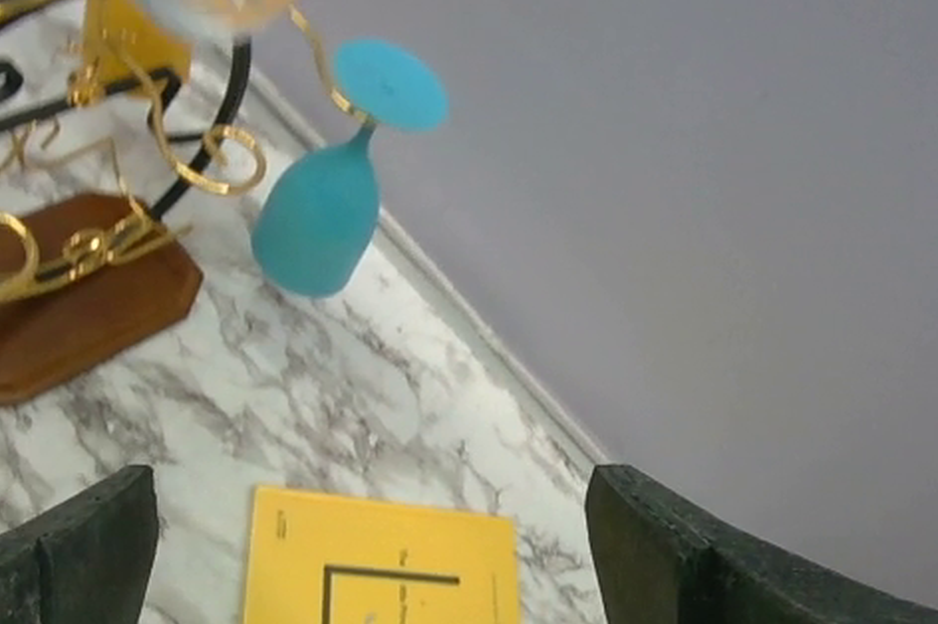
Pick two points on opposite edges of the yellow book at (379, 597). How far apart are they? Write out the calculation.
True size ≈ 21.2 cm
Edge pixels: (245, 591), (516, 605)
Size in the image = √((516 - 245)² + (605 - 591)²) = 271 px
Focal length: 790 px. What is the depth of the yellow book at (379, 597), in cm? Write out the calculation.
Depth = focal length × true size / size in the image = 790 × 21.2 / 271 = 61.8 cm
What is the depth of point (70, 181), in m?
0.653
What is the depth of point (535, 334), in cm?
73.3
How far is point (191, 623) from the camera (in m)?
0.533
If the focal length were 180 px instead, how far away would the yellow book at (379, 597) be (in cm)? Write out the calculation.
Depth = focal length × true size / size in the image = 180 × 21.2 / 271 = 14.1 cm
